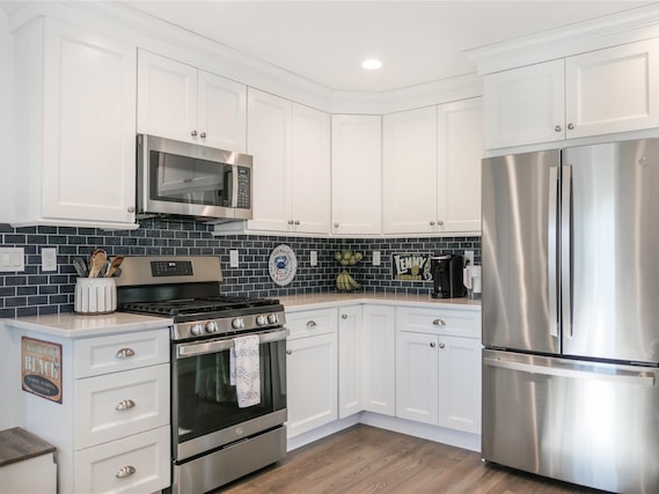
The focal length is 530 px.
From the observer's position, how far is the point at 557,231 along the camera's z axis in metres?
2.78

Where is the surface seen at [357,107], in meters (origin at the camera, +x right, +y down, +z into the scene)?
(0.21, -1.06, 4.01)

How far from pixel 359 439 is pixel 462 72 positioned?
8.32 feet

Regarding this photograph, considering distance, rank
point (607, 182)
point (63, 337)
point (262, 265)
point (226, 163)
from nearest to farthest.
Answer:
point (63, 337)
point (607, 182)
point (226, 163)
point (262, 265)

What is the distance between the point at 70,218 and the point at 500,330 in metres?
2.32

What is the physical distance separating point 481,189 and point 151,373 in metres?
2.15

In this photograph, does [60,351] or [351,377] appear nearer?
[60,351]

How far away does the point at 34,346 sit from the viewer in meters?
2.37

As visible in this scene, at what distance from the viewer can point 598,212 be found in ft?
8.79

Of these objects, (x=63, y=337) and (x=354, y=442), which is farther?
(x=354, y=442)

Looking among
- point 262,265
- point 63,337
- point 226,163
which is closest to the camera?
point 63,337

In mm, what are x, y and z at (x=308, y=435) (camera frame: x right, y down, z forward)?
(-135, 1222, 3435)

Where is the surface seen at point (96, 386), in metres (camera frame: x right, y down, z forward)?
(-0.98, 0.59, 2.22)

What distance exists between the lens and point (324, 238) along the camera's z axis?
4.39m

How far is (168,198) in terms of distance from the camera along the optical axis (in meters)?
2.82

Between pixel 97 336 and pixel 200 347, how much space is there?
0.50 meters

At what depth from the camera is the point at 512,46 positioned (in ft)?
9.88

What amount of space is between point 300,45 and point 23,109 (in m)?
1.49

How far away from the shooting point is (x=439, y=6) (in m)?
2.59

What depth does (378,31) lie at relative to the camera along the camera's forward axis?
2.88 meters

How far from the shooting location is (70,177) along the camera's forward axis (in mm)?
2473

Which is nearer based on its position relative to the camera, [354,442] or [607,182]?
[607,182]

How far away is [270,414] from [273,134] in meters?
1.78
